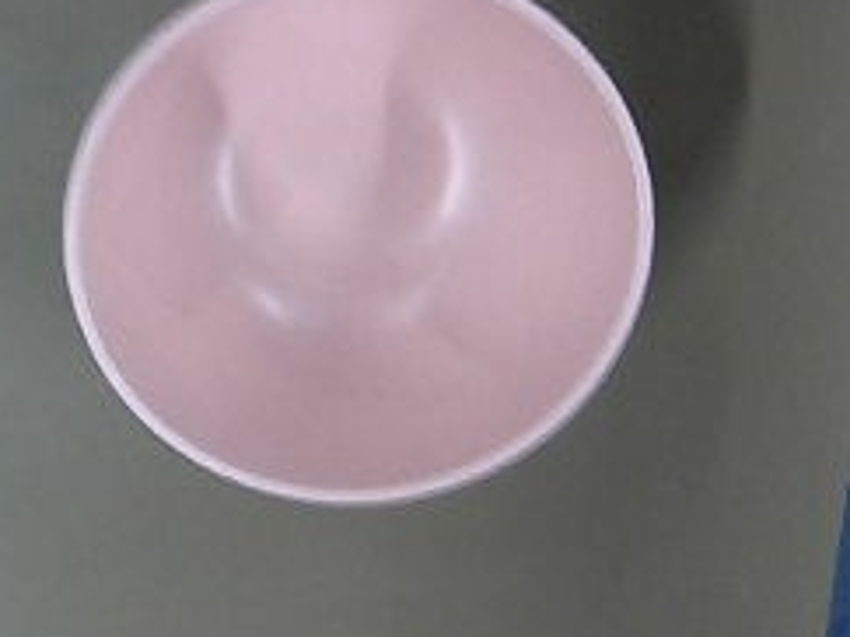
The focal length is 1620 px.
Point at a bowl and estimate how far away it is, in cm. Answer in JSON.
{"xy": [358, 187], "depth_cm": 38.4}
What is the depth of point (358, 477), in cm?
35.9
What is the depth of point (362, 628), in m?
0.421
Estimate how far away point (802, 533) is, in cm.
41.2
